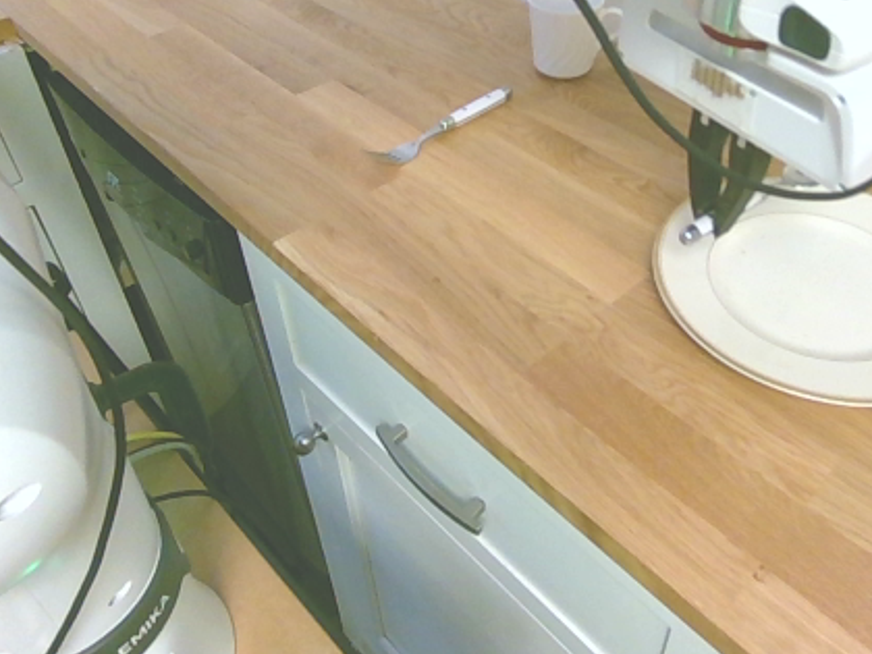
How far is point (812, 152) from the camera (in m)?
0.467
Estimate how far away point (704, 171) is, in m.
0.563
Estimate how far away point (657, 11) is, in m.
0.530
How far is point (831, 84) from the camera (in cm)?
43.2
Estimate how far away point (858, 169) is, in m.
0.446
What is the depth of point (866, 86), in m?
0.420
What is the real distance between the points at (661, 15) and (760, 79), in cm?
8.7
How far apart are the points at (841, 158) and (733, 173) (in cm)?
9.6
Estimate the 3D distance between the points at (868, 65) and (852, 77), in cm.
1.4
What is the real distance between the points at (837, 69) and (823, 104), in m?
0.033
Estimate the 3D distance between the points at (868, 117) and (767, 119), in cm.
6.9
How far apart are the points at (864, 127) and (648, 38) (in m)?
0.165
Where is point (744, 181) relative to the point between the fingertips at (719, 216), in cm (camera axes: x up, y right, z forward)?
2.3, 0.5, -4.9
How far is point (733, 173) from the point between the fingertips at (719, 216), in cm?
5.6
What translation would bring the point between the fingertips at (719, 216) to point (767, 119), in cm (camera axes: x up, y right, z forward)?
5.8, 0.4, -10.2
